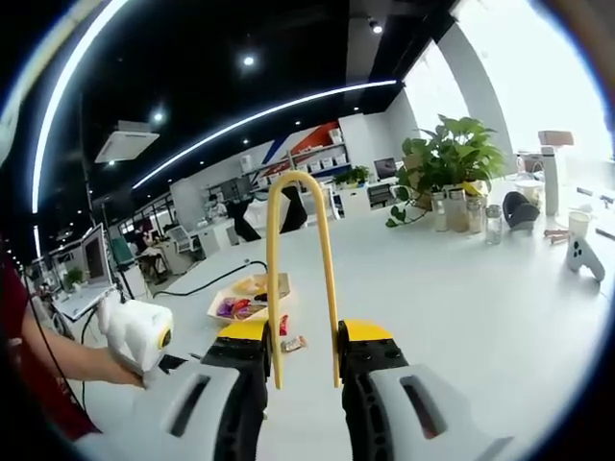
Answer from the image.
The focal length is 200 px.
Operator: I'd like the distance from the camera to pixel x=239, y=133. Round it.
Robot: about 4.3 m
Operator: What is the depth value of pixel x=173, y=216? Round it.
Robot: about 4.7 m
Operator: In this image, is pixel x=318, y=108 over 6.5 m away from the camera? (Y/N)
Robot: N
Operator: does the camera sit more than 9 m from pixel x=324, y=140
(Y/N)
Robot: N
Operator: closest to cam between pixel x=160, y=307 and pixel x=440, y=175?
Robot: pixel x=160, y=307
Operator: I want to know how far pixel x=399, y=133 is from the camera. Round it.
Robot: about 4.1 m
